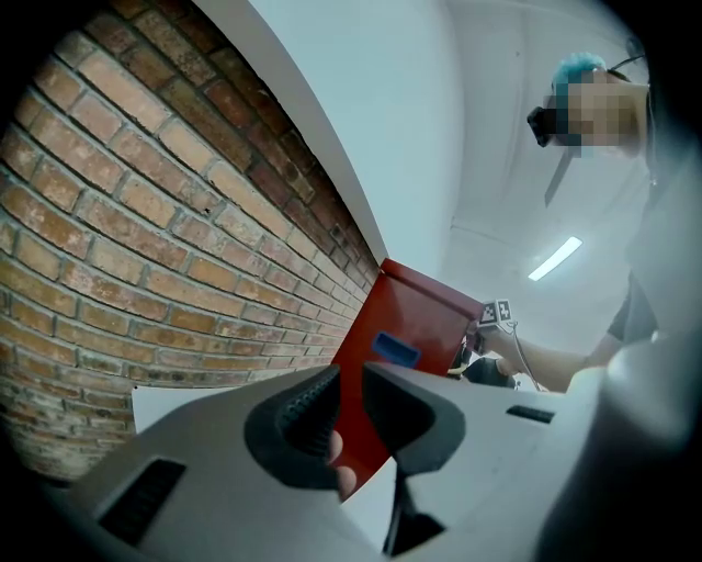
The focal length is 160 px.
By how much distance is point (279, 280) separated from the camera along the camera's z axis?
0.45 meters

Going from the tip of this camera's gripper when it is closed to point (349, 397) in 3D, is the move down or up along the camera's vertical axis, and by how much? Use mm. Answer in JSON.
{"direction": "down", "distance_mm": 151}

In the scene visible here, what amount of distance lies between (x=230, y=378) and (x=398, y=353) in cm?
51.2

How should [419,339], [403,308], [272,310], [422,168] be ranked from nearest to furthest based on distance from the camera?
[419,339] < [403,308] < [272,310] < [422,168]

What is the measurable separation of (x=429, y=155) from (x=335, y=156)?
0.58 m

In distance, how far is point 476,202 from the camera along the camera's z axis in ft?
5.63

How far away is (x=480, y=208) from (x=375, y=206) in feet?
7.26

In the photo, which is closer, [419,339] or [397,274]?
[419,339]

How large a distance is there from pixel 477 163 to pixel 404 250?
1687mm

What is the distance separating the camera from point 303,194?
0.41m

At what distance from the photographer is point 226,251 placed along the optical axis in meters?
0.31

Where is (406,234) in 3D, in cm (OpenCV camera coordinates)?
(25.3, -21.2, 71.1)

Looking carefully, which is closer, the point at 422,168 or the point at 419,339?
the point at 419,339

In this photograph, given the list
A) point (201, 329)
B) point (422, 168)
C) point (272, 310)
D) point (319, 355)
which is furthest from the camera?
point (319, 355)

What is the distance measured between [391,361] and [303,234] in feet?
1.29

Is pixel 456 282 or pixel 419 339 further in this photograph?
pixel 456 282

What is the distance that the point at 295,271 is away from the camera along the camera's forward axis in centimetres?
49.0

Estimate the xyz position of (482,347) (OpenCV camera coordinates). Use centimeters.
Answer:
(38.6, 19.4, 39.1)

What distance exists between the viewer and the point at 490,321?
1.141 ft

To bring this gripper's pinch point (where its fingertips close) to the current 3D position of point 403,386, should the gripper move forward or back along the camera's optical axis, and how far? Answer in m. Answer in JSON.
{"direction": "back", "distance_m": 0.038}

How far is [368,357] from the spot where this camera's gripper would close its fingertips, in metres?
0.18

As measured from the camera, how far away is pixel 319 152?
313 millimetres

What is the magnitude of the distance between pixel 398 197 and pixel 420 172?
227 millimetres

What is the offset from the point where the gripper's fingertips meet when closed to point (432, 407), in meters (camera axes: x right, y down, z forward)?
(0.025, -0.003, -0.057)

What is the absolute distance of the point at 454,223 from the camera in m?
2.18

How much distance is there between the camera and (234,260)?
0.33m

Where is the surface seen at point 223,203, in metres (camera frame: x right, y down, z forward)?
(-0.252, -0.155, 0.264)
